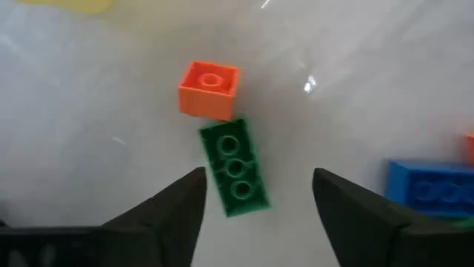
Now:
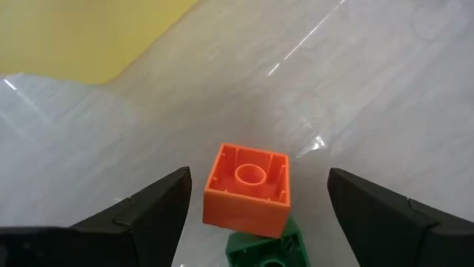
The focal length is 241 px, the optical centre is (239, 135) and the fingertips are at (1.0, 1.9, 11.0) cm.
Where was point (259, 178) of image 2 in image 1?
[217, 82]
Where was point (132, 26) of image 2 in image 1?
out of view
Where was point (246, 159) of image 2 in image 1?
[210, 70]
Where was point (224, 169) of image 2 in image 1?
[193, 76]
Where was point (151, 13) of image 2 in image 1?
out of view
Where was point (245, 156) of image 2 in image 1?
[209, 68]
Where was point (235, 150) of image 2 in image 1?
[203, 63]
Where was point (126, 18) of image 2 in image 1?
out of view
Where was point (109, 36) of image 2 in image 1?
out of view
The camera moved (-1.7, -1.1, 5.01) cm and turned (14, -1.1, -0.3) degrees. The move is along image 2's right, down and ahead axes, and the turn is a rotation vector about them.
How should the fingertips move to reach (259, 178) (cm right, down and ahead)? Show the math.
Match in image 1: (217, 82)
Lens distortion: small
Corrected for the turn = (217, 82) rotated by (-14, 1.1, 0.3) degrees = (222, 142)
Parallax in x = 222 - 259 = -37 px
Pixels from centre = 222 - 239 = -17 px
Depth = (focal length * move right - pixels from centre * move ahead) / parallax = (241 * (-1.7) - (-17) * 5.01) / (-37) = (-409.7 - (-85.17)) / (-37) = -324.53 / (-37) = 8.8 cm
Right of the camera = (x - centre x) * depth / focal length = (259 - 239) * 8.8 / 241 = 0.7 cm
Down from the camera = (y - centre y) * depth / focal length = (178 - 135) * 8.8 / 241 = 1.6 cm
Offset = (right, down, depth) - fingertips = (0.7, 1.6, 8.8) - (1.0, 1.9, 11.0) = (-0.3, -0.3, -2.2) cm
Would the fingertips close on that exact spot? maybe
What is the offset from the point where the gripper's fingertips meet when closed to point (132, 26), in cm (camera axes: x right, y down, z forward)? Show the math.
Match in image 1: out of view, so can't triangulate
Estimated depth: about 11.1 cm
Right of the camera = (x - centre x) * depth / focal length = (132 - 239) * 11.1 / 241 = -4.9 cm
Down from the camera = (y - centre y) * depth / focal length = (26 - 135) * 11.1 / 241 = -5.0 cm
Offset = (right, down, depth) - fingertips = (-4.9, -5.0, 11.1) - (1.0, 1.9, 11.0) = (-5.9, -6.9, 0.1) cm
Would the fingertips close on that exact spot? no
